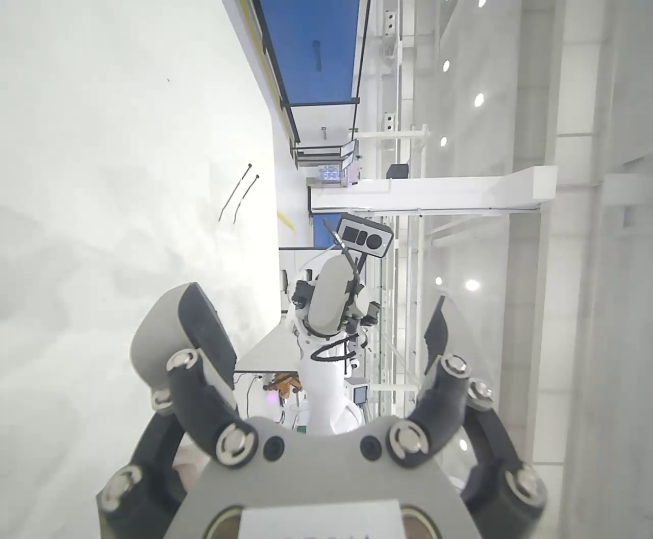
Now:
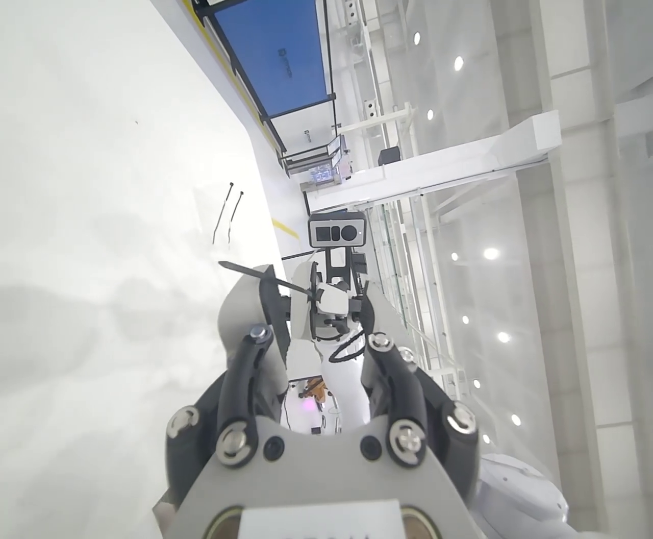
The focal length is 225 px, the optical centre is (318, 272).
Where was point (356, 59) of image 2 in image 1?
[385, 71]
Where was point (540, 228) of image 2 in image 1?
[520, 271]
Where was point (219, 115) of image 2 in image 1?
[248, 91]
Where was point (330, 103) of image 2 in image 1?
[353, 106]
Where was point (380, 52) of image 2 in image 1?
[409, 69]
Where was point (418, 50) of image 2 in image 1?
[445, 78]
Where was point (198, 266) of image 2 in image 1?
[201, 239]
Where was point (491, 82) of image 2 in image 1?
[504, 125]
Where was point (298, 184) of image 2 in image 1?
[305, 177]
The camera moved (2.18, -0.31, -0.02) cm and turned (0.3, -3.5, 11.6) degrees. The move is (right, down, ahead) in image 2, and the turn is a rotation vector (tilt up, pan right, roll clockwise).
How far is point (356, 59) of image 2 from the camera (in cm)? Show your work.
Match in image 1: (385, 71)
Lens distortion: small
With the camera's turn undone = (385, 71) rotated by (-0.3, 3.5, -11.6) degrees = (357, 59)
Disparity in x = 357 - 356 = 1 px, too small to triangulate
Depth ≈ 363.6 cm
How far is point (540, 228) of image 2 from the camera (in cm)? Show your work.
Match in image 1: (520, 271)
Lens distortion: small
With the camera's turn undone = (520, 271) rotated by (-0.3, 3.5, -11.6) degrees = (542, 228)
Disparity in x = 542 - 540 = 2 px, too small to triangulate
Depth ≈ 266.6 cm
